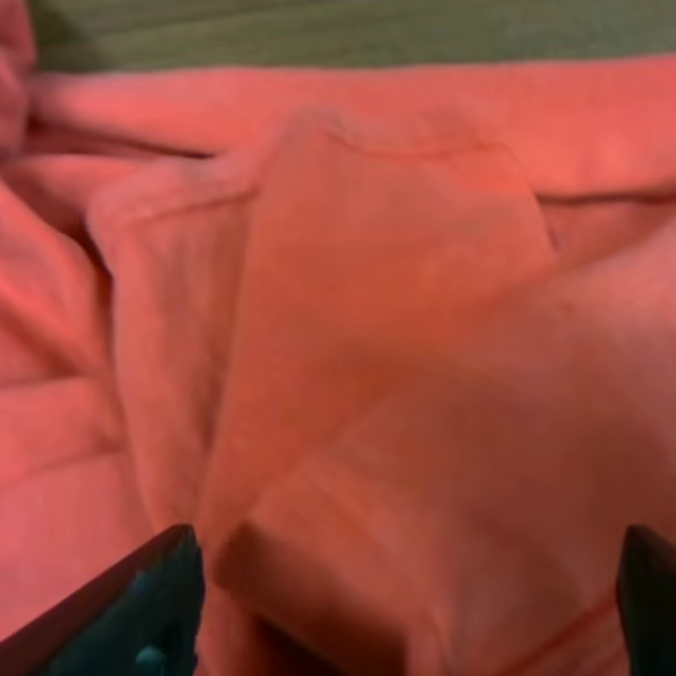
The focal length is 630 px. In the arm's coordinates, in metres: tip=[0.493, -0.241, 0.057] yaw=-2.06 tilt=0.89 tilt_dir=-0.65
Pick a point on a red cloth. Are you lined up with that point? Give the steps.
Red cloth: pixel (280, 377)
Where the gripper would land if it went straight down: (390, 564)
Offset right in the image ≈ -0.022 m
Offset up in the image ≈ 0.039 m
Image right, in the arm's axes = (cos(yaw), sin(yaw)) = (cos(-2.06), sin(-2.06)) = (-0.470, -0.883)
Image up, in the arm's axes = (-sin(yaw), cos(yaw)) = (0.883, -0.470)
Move = offset right · image right + offset up · image up = -0.022 · (-0.470, -0.883) + 0.039 · (0.883, -0.470) = (0.045, 0.001) m
New position = tip + move = (0.493, -0.241) + (0.045, 0.001) = (0.538, -0.240) m
Length of the move = √(0.045² + 0.001²) = 0.045 m
Lined up (within 0.02 m)? 0.045 ≥ 0.02, so no
